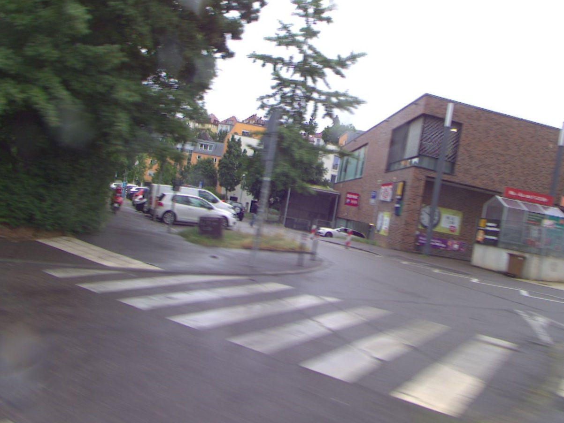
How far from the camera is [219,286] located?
328 inches

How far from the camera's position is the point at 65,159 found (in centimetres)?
1037

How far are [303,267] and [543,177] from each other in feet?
77.7

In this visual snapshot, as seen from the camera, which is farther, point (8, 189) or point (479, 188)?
point (479, 188)

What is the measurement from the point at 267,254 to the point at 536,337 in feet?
27.5

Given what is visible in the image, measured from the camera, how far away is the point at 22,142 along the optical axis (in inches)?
412

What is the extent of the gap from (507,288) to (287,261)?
23.5 ft

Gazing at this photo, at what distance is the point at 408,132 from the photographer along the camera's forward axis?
3004 cm

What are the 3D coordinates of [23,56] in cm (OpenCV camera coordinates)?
(-456, -263, 834)

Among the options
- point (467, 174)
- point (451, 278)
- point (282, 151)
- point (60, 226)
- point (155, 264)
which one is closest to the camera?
point (155, 264)

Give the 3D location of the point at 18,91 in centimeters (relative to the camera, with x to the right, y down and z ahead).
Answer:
(-466, -205, 837)

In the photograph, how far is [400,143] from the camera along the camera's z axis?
103ft

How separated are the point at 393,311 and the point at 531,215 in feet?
57.9

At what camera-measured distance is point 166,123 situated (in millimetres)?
11341

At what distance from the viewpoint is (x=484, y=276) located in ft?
61.0

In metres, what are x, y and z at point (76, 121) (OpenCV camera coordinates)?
(-4.08, -1.72, 9.36)

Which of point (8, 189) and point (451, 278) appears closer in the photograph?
point (8, 189)

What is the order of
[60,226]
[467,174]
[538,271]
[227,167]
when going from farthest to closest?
[227,167] > [467,174] > [538,271] > [60,226]

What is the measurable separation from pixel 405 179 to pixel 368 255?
8.73m

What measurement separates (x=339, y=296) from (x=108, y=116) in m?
5.62

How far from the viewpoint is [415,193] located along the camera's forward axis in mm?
27096

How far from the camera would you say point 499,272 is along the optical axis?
21.9 m

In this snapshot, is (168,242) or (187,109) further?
(168,242)
